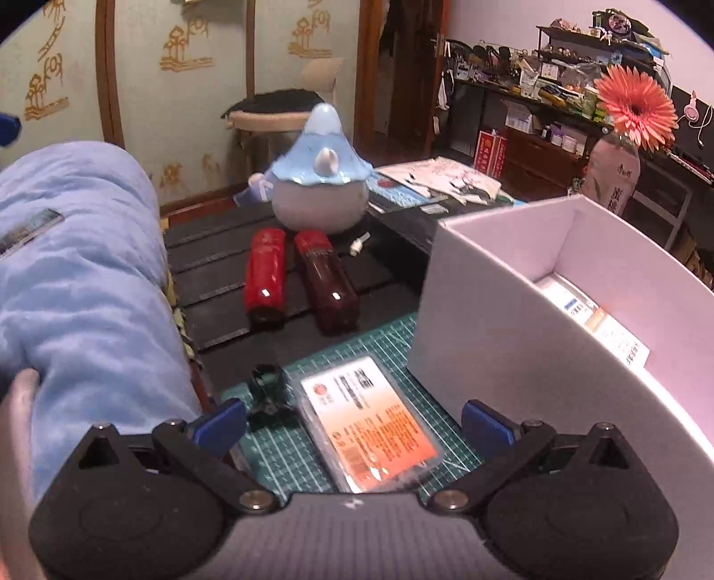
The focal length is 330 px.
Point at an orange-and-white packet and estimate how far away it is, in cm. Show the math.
Pixel: (370, 428)
Edge pixels: (317, 450), (407, 401)
Apparent size = sqrt((407 - 317)^2 + (450 - 401)^2) = 102 px
Physical size ≈ 5.6 cm
Distance from the camera = focal length * physical size / apparent size = 330 * 5.6 / 102 = 18.1 cm
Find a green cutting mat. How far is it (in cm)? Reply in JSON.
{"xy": [276, 451], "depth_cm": 18.3}
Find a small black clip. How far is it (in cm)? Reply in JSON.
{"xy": [267, 393], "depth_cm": 18.3}
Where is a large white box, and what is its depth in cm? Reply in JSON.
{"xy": [513, 339], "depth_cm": 14.0}
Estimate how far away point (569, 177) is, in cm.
135.6
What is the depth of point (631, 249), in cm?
21.8
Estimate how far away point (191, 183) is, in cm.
146.3
